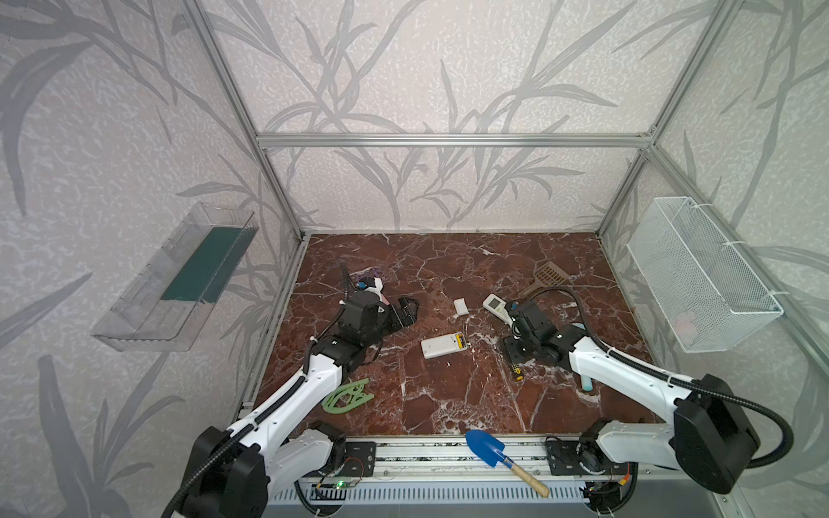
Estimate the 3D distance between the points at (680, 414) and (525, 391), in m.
0.480
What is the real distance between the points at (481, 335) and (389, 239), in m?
0.517
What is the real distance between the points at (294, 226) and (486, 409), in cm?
96.1
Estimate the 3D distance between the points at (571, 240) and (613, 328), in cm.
37.7
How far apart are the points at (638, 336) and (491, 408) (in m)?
0.518
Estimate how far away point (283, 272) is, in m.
1.188
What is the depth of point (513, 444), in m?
0.788
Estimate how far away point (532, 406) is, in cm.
83.7
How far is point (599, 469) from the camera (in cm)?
67.2
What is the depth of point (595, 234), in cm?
127.6
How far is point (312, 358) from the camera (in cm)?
56.5
